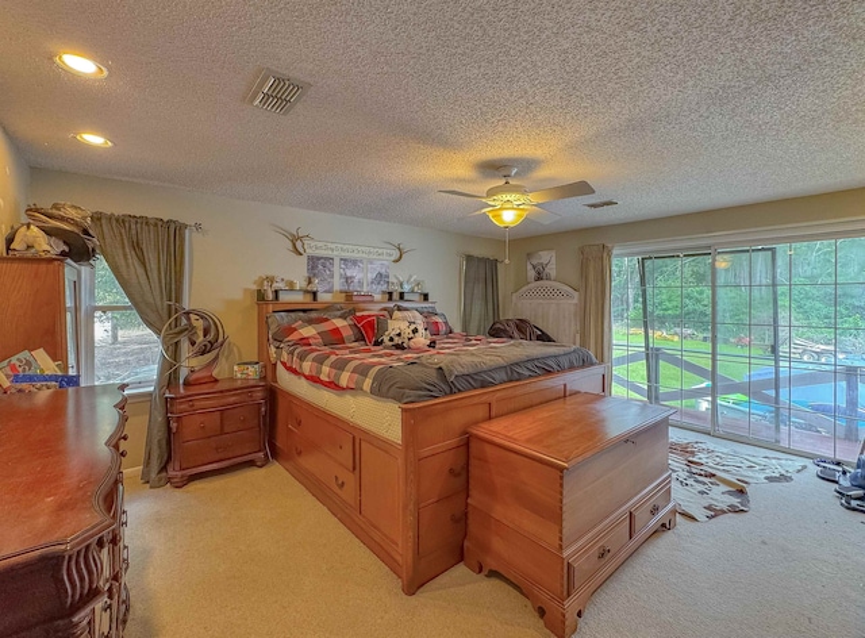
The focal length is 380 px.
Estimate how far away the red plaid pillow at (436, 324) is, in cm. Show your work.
Edges: (423, 325), (450, 325)
Physical span ≈ 29.2 cm
Span in the image = 450 − 423 = 27 px
Depth = focal length × physical span / span in the image = 380 × 29.2 / 27 = 411.0 cm
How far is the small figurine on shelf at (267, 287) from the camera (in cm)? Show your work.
Edges: (268, 275), (266, 300)
Physical span ≈ 24.8 cm
Span in the image = √((268 − 266)² + (300 − 275)²) = 25 px
Depth = focal length × physical span / span in the image = 380 × 24.8 / 25 = 377.0 cm
